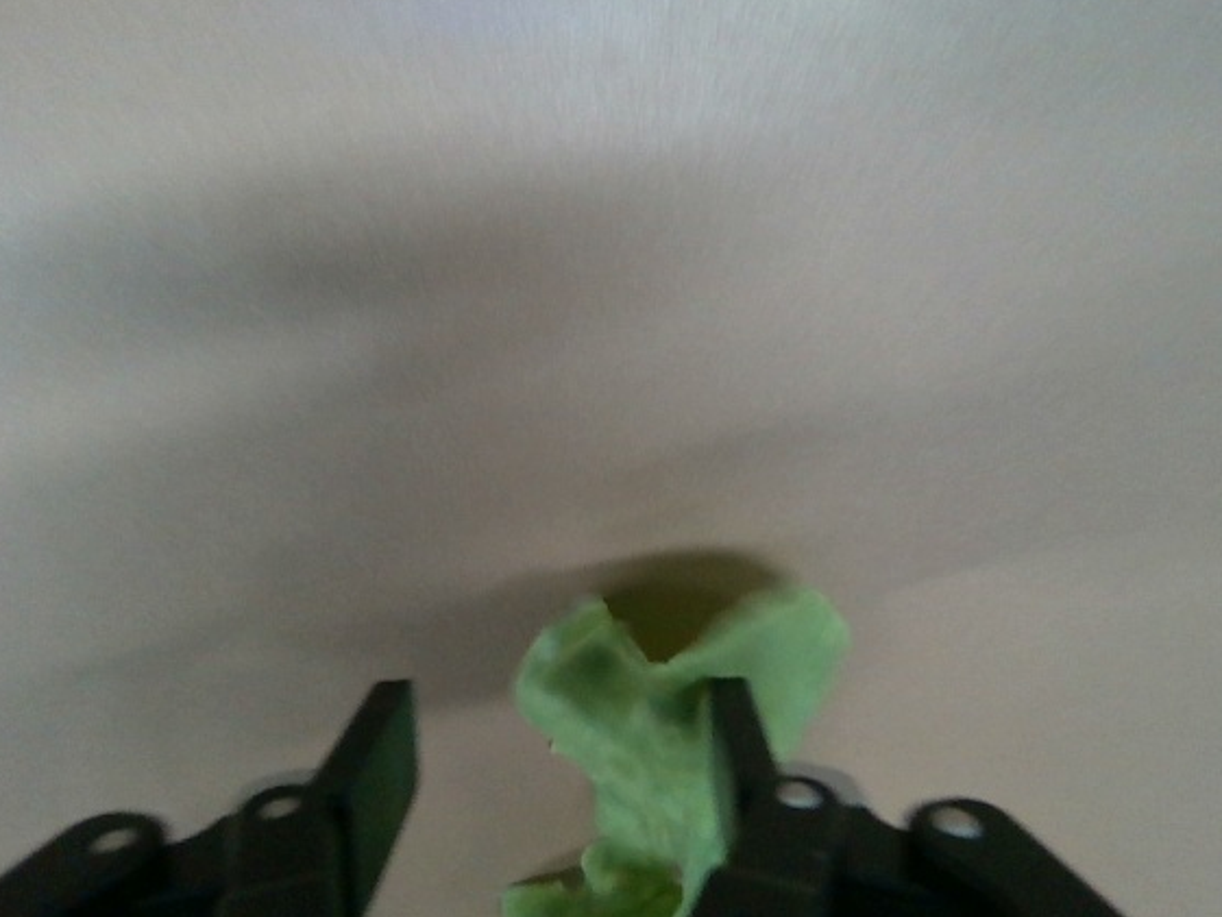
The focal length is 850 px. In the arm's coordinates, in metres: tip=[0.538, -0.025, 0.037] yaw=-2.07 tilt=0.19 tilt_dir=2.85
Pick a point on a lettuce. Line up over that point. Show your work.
Lettuce: pixel (667, 719)
Going straight down, the gripper lands at: (562, 705)
Offset right in the picture: about 0.022 m
Offset up in the picture: about -0.002 m
Picture right, in the arm's axes = (cos(yaw), sin(yaw)) = (cos(-2.07), sin(-2.07)) = (-0.479, -0.878)
Picture up, in the arm's axes = (-sin(yaw), cos(yaw)) = (0.878, -0.479)
Move = offset right * picture right + offset up * picture up = 0.022 * (-0.479, -0.878) + (-0.002) * (0.878, -0.479) = (-0.012, -0.018) m
Target = tip + move = (0.538, -0.025) + (-0.012, -0.018) = (0.526, -0.043) m
Length of the move = sqrt((-0.012)^2 + (-0.018)^2) = 0.022 m
Lined up before moving (within 0.02 m)? 0.022 >= 0.02, so no
